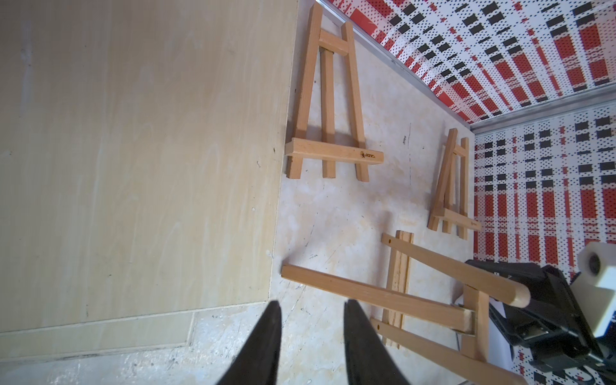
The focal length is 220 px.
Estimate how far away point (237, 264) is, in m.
0.287
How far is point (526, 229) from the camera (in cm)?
62.4
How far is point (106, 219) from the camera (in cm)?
22.2
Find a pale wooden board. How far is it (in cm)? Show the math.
Position in the image: (116, 336)
Endpoints: (95, 322), (98, 352)
Apparent size = √((98 - 95)² + (352 - 322)²) = 30 px
Physical size ≈ 2.8 cm
Depth = focal length × physical size / apparent size = 220 × 2.8 / 30 = 20.5 cm
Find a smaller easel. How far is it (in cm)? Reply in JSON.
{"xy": [441, 211], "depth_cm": 51.4}
